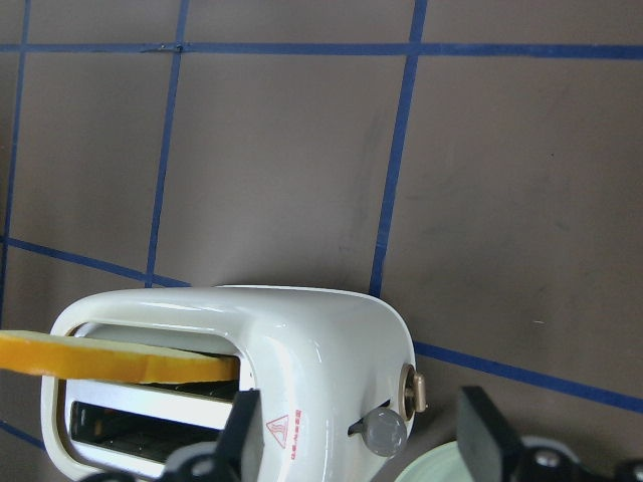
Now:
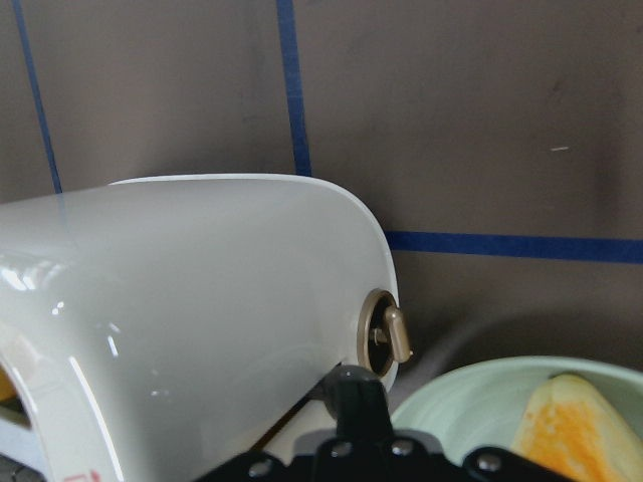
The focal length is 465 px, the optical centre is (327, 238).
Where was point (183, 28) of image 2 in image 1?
[311, 180]
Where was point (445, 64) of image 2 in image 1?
[482, 258]
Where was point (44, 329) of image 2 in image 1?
[324, 374]
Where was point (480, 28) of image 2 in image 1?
[506, 246]
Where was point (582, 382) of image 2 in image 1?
hidden
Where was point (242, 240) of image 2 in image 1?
[380, 341]
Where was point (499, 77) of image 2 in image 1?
[511, 275]
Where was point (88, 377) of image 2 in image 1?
[341, 402]
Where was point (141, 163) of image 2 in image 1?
[242, 251]
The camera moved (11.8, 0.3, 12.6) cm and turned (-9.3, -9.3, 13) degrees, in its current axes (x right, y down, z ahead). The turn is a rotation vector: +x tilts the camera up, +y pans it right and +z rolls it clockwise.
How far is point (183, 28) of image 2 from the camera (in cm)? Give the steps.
Same point in image 1: (311, 180)
Lens distortion: small
Without the rotation = (311, 180) rotated by (9.3, 9.3, -13) degrees = (365, 98)
Disparity in x = 365 − 183 = 182 px
Pixels from centre = 365 − 327 = 38 px
Depth = (focal length × move right − pixels from centre × move ahead) ÷ disparity = (465 × 11.8 − 38 × 12.6) ÷ 182 = (5487 − 478.8) ÷ 182 = 5008.2 ÷ 182 = 27.5 cm
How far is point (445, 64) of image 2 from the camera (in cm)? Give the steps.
Same point in image 1: (482, 258)
Lens distortion: small
Without the rotation = (482, 258) rotated by (9.3, 9.3, -13) degrees = (565, 134)
Disparity in x = 565 − 445 = 120 px
Pixels from centre = 565 − 327 = 238 px
Depth = (focal length × move right − pixels from centre × move ahead) ÷ disparity = (465 × 11.8 − 238 × 12.6) ÷ 120 = (5487 − 2998.8) ÷ 120 = 2488.2 ÷ 120 = 20.7 cm
